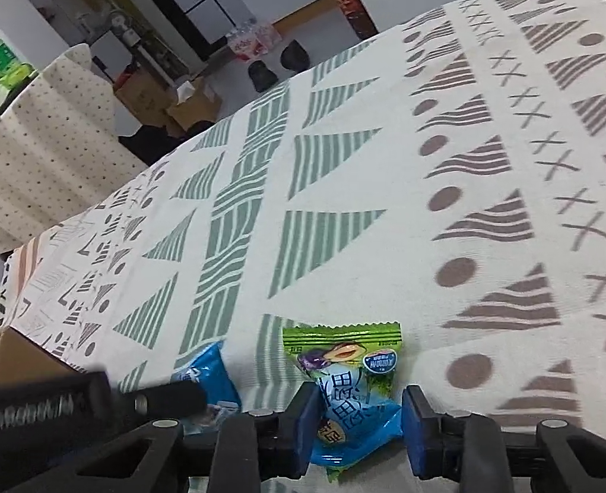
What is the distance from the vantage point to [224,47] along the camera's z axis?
2960 millimetres

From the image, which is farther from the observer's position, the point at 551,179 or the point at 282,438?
the point at 551,179

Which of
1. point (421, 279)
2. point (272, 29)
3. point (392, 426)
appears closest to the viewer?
point (392, 426)

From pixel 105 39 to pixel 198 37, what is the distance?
73.0 centimetres

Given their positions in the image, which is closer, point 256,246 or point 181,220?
point 256,246

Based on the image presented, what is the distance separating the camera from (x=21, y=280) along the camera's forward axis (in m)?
0.695

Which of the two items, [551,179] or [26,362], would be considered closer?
[551,179]

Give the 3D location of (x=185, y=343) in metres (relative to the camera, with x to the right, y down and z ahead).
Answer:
(-0.075, 0.059, 0.268)

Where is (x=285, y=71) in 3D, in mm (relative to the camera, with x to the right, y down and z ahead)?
(-93, -783, 1882)

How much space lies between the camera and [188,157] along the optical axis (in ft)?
1.609

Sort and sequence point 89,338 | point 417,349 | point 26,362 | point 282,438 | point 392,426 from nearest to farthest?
point 282,438
point 392,426
point 417,349
point 26,362
point 89,338

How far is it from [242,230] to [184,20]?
3.145 m

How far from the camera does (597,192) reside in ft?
0.508

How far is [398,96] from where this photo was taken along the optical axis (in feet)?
0.966

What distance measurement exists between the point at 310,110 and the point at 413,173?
0.168 metres

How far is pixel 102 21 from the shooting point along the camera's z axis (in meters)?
2.536

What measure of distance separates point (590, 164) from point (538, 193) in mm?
29

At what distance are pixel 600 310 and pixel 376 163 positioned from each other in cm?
16.2

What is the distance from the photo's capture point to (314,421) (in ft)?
0.375

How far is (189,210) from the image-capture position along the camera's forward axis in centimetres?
39.9

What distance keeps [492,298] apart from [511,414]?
0.158ft

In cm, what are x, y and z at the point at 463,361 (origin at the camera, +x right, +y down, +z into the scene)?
(5.8, 4.2, 15.1)

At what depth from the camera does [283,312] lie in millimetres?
225
